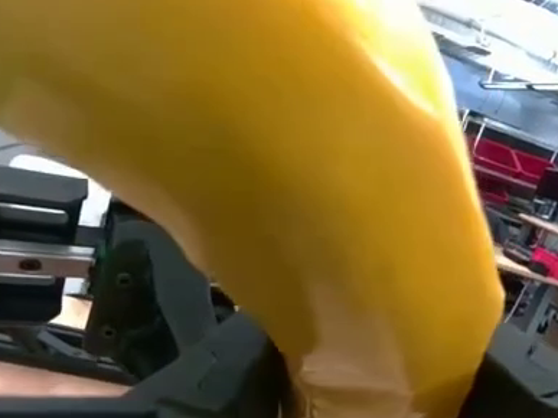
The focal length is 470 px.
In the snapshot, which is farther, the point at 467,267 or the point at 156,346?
the point at 156,346

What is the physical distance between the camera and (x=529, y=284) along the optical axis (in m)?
2.880

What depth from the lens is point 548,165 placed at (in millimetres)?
4442

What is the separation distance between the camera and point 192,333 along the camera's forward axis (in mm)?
139

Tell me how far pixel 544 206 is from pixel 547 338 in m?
1.412

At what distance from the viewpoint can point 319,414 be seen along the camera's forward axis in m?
0.078

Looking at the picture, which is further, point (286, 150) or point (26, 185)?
point (26, 185)

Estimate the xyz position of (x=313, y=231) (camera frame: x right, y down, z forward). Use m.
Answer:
(0.004, 0.003, 0.054)

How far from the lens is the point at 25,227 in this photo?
153 millimetres

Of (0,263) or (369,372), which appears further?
(0,263)

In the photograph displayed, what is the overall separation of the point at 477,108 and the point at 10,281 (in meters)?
4.995

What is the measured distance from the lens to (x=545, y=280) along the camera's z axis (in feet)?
8.269

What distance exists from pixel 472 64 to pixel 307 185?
16.816 feet

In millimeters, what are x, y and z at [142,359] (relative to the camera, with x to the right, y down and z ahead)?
(-46, 51, 157)

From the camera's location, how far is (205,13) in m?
0.044

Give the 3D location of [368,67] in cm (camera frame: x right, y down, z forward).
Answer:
(0.9, -1.5, 4.8)

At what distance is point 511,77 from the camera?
4464 millimetres

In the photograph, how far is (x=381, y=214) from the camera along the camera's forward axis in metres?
0.055

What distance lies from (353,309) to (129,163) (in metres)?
0.033

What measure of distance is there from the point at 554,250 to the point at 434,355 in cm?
319.2
